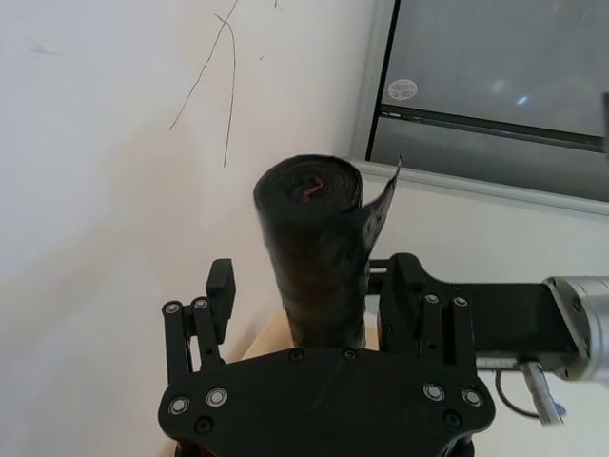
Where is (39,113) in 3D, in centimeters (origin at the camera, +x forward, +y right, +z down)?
(13.7, -9.8, -4.0)

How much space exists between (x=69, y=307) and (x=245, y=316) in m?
0.281

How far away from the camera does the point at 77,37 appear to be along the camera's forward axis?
144 mm

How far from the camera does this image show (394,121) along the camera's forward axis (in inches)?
51.00

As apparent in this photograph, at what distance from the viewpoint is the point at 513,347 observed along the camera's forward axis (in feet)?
0.589

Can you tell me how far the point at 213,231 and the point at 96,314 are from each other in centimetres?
13.0

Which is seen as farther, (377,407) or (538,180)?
(538,180)

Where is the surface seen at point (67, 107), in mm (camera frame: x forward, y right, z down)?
(147, -95, -46)

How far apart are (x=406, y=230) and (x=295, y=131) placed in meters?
0.426

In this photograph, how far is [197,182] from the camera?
26.9 centimetres

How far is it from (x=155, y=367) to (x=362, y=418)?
0.216 meters

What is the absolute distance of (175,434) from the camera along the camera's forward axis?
0.101m

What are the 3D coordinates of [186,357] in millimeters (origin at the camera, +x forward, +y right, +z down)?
(138, -44, 50)

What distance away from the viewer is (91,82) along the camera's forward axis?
15.6cm

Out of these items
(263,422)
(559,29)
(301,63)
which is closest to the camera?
(263,422)

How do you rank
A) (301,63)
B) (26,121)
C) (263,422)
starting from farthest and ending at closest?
(301,63)
(26,121)
(263,422)

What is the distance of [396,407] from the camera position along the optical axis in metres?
0.105

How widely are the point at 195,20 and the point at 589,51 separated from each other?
4.241 feet

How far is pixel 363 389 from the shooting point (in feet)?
0.356

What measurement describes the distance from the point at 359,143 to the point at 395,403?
4.063 feet

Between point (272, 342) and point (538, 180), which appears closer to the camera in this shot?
point (272, 342)

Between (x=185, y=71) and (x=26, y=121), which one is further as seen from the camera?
(x=185, y=71)

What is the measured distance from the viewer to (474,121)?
4.049 ft
